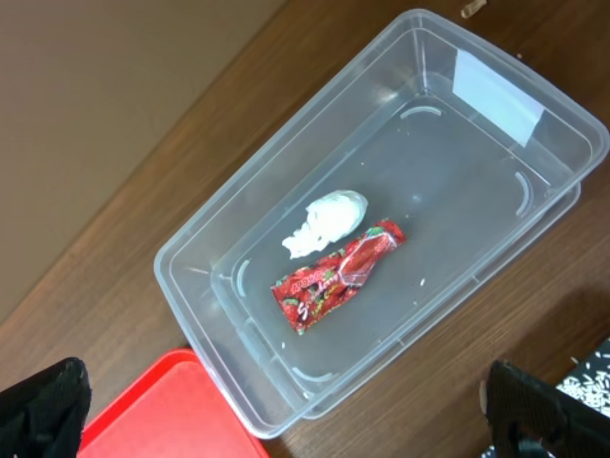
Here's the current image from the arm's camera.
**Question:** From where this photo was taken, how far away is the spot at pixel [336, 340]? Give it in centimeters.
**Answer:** 39.1

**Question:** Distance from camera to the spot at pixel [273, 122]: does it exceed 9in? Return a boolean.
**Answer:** True

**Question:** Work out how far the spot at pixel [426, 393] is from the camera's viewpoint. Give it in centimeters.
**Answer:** 35.7

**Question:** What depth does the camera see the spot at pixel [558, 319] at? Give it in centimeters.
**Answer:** 33.8

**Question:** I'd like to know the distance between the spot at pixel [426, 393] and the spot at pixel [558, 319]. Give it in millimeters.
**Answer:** 122

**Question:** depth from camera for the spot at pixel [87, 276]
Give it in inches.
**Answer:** 20.5

